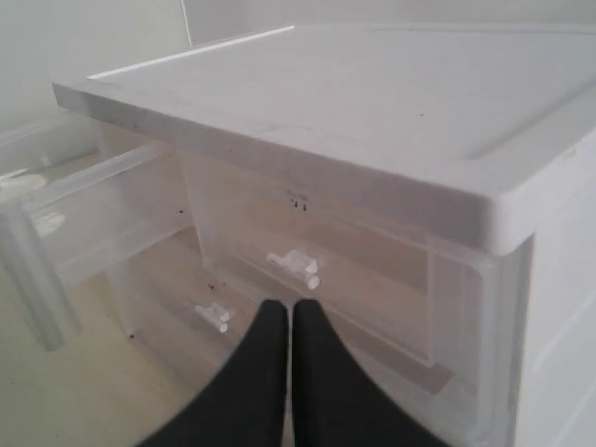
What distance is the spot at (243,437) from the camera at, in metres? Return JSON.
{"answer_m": 0.066}
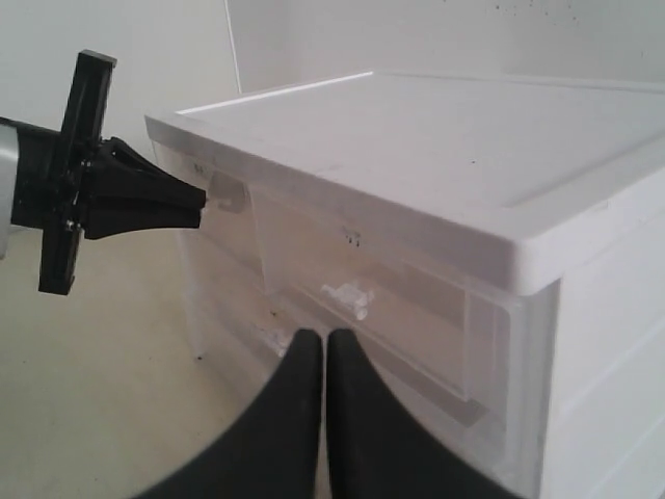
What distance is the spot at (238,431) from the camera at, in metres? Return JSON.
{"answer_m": 0.075}
